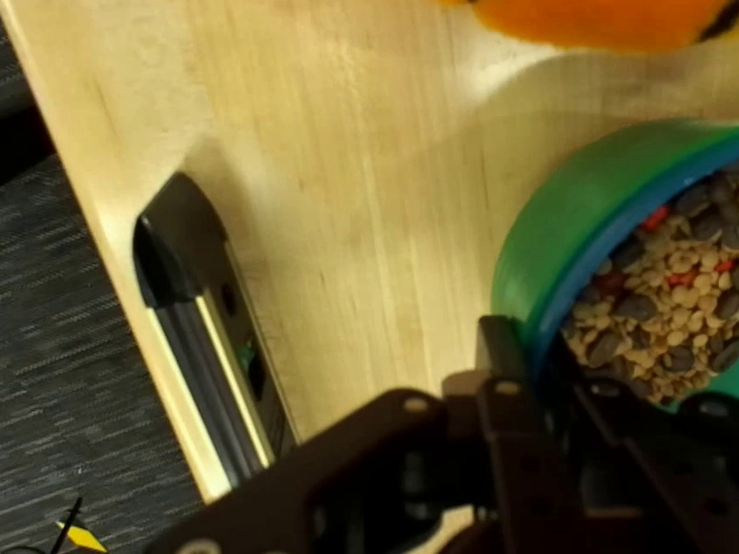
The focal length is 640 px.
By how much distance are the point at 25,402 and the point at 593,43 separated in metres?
1.59

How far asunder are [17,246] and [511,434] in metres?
1.41

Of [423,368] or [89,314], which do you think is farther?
[89,314]

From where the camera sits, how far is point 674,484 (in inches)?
3.49

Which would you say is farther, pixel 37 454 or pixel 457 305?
pixel 37 454

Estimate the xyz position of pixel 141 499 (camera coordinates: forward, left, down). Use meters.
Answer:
(1.591, 0.556, 0.546)

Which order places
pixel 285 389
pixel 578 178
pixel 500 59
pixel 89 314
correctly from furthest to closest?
pixel 89 314 > pixel 285 389 > pixel 500 59 > pixel 578 178

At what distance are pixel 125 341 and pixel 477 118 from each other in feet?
4.41

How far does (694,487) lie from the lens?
88 millimetres

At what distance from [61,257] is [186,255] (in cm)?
127.4

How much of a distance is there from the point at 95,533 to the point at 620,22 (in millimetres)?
1807

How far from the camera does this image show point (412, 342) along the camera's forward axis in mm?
243

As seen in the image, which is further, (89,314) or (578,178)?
(89,314)

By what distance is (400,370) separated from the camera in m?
0.25

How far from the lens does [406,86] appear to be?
20.3cm

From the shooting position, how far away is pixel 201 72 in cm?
20.1

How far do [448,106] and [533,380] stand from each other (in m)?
0.10

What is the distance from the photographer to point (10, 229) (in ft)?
4.26

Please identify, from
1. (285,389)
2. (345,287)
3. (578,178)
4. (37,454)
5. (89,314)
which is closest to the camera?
(578,178)

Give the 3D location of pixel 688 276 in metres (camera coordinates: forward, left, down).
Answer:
(0.195, -0.100, 0.000)

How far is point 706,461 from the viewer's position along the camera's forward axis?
3.70 inches

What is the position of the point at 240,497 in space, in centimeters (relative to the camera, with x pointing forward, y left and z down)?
(9.4, 1.9, 3.2)

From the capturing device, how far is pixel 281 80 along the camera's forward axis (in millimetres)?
202
